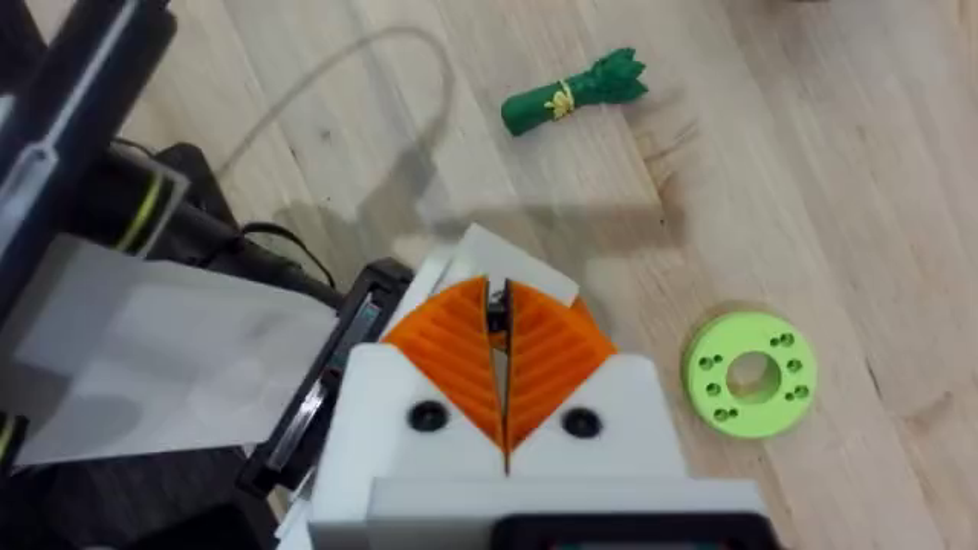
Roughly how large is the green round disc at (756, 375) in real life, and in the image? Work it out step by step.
Physical span: about 8.9 cm
Endpoints: (685, 375), (816, 375)
Apparent span = 816 - 685 = 131 px
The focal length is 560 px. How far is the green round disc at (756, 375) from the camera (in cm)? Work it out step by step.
Depth = focal length * physical span / apparent span = 560 * 8.9 / 131 = 38.0 cm
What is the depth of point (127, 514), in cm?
129.9
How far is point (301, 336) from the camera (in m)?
0.201
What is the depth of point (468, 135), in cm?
39.9
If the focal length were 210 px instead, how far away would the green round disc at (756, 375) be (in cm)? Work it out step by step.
Depth = focal length * physical span / apparent span = 210 * 8.9 / 131 = 14.3 cm
